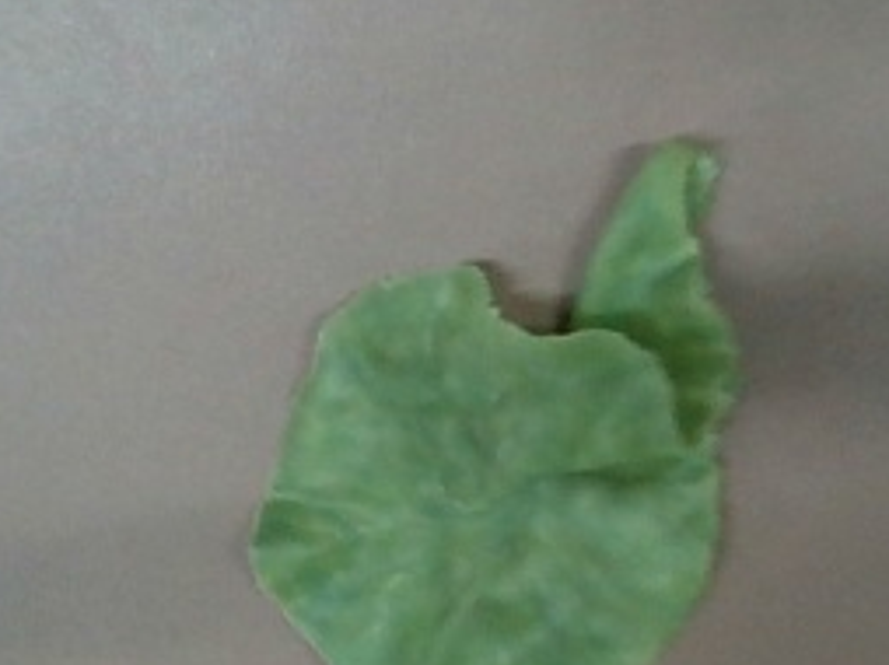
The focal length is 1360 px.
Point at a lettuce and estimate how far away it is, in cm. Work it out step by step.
Location: (495, 519)
Opposite edges: (270, 598), (734, 368)
Size in pixels = √((734 - 270)² + (598 - 368)²) = 518 px
Real size ≈ 12.3 cm
Depth = focal length × real size / size in pixels = 1360 × 12.3 / 518 = 32.3 cm
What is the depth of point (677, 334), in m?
0.301
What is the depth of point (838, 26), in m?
0.293
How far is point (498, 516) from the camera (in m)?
0.319
